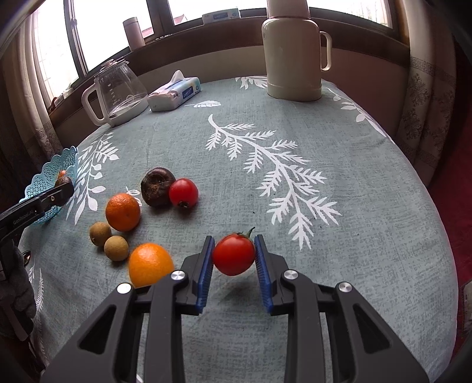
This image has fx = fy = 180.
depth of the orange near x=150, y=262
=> 11.1 cm
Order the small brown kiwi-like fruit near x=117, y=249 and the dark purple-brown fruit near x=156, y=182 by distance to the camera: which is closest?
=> the small brown kiwi-like fruit
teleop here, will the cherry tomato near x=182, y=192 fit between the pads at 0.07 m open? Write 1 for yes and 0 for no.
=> 1
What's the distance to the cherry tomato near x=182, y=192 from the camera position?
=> 16.5 cm
